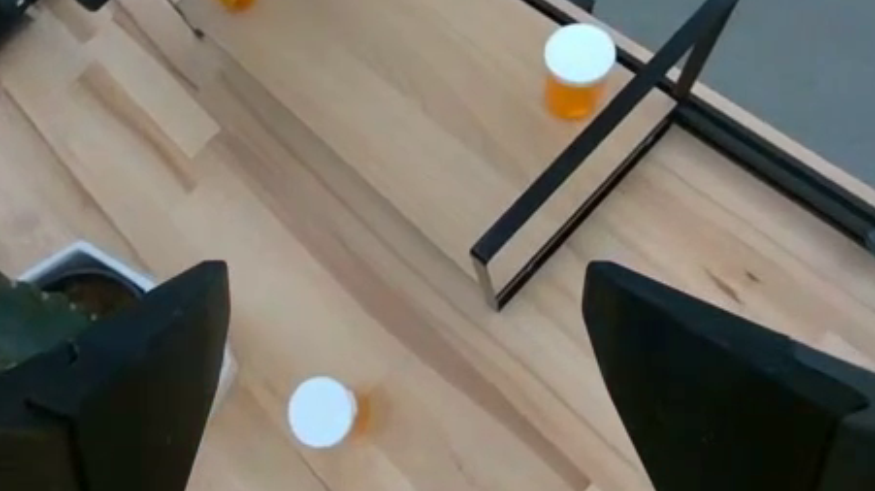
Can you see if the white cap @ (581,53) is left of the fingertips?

no

